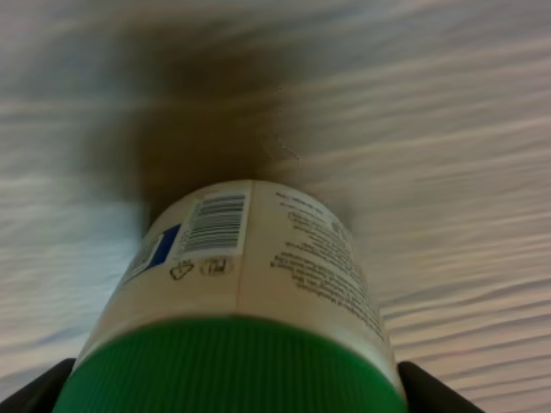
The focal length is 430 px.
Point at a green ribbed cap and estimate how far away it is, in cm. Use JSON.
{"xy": [234, 390], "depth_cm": 5.7}
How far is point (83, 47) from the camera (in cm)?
10.5
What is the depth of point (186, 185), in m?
0.123
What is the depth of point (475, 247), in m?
0.139
